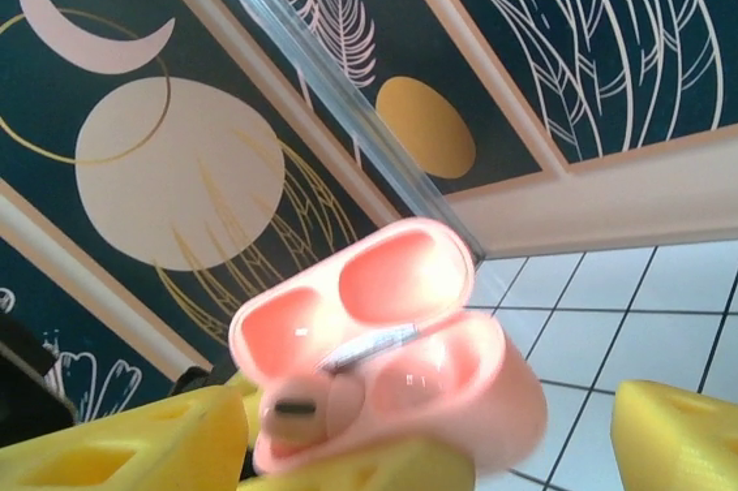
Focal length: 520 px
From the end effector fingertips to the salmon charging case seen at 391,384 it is 11 mm.
